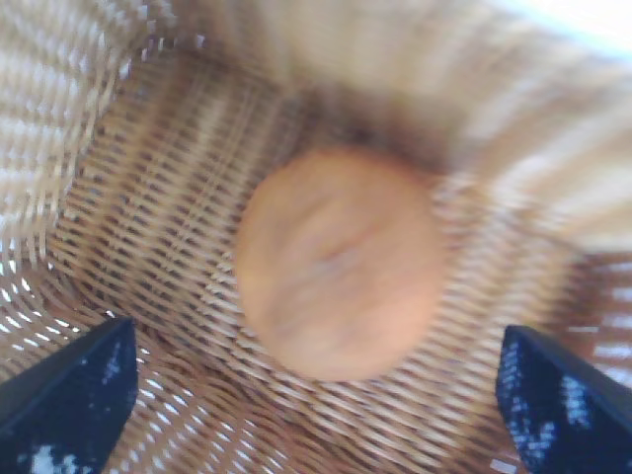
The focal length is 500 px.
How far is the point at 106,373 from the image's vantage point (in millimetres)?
104

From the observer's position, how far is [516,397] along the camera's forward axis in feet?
0.37

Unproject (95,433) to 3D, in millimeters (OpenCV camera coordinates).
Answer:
(-44, 41, 101)

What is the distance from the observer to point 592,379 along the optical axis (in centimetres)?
9.3

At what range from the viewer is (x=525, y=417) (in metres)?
0.11

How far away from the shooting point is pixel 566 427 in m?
0.09

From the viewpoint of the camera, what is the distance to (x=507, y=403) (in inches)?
4.64

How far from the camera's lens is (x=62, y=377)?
0.09 m

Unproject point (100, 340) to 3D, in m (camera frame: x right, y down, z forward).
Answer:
(-0.044, 0.023, 0.103)

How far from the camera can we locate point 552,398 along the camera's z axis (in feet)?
0.33

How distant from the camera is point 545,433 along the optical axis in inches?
4.00

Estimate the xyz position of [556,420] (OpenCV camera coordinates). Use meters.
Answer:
(0.045, 0.037, 0.098)
